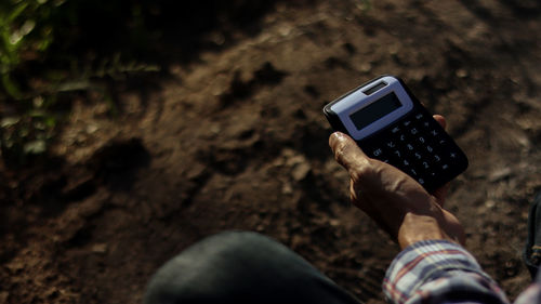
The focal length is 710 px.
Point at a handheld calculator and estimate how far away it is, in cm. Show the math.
Position in the image: (397, 131)
Edge pixels: (343, 95), (459, 173)
Size in the image = √((459 - 343)² + (173 - 95)²) = 140 px
Actual size ≈ 10.7 cm
Depth = focal length · actual size / size in the image = 710 · 10.7 / 140 = 54.3 cm
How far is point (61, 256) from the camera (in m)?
0.64
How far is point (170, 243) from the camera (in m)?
0.64
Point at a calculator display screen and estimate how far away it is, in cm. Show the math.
Position in the image: (375, 110)
Edge pixels: (353, 122), (397, 98)
Size in the image = √((397 - 353)² + (122 - 98)²) = 50 px
Actual size ≈ 3.9 cm
Depth = focal length · actual size / size in the image = 710 · 3.9 / 50 = 55.4 cm
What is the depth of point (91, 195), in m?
0.68
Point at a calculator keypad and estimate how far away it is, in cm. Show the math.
Position in the image: (418, 149)
Edge pixels: (364, 140), (464, 167)
Size in the image = √((464 - 364)² + (167 - 140)²) = 104 px
Actual size ≈ 8.0 cm
Depth = focal length · actual size / size in the image = 710 · 8.0 / 104 = 54.6 cm
